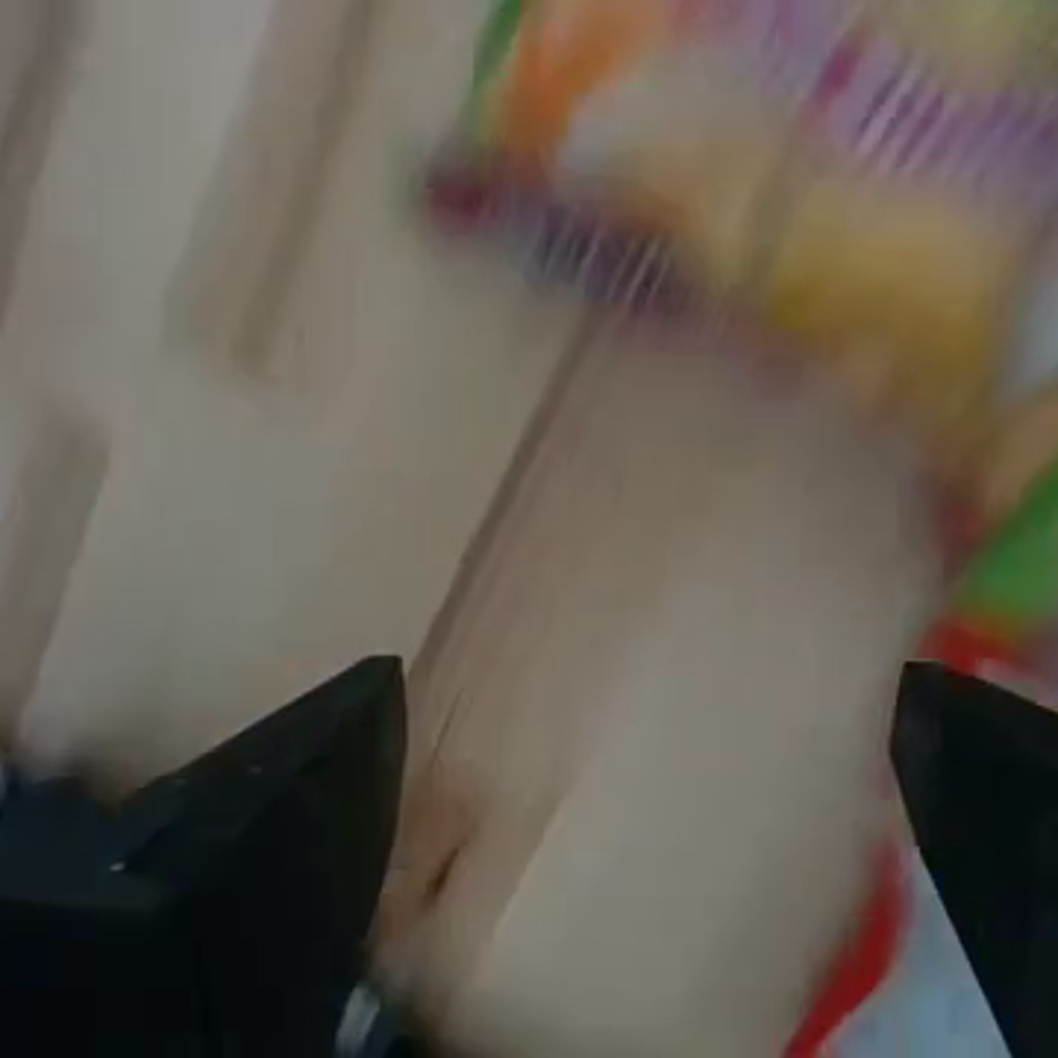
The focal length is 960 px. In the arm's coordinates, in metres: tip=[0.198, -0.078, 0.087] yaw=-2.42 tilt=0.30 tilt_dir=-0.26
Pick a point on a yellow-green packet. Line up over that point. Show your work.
Yellow-green packet: at (921, 207)
Spot straight below the gripper: (698, 580)
Error right in the picture ~ 0.043 m
Error up in the picture ~ 0.074 m
Picture right, in the arm's axes = (cos(yaw), sin(yaw)) = (cos(-2.42), sin(-2.42)) = (-0.751, -0.661)
Picture up, in the arm's axes = (-sin(yaw), cos(yaw)) = (0.661, -0.751)
Move = error right * picture right + error up * picture up = 0.043 * (-0.751, -0.661) + 0.074 * (0.661, -0.751) = (0.017, -0.084) m
Goal = tip + move = (0.198, -0.078) + (0.017, -0.084) = (0.215, -0.162) m
Length of the move = sqrt(0.017**2 + (-0.084)**2) = 0.086 m
Lined up before moving (within 0.02 m)? 0.086 >= 0.02, so no
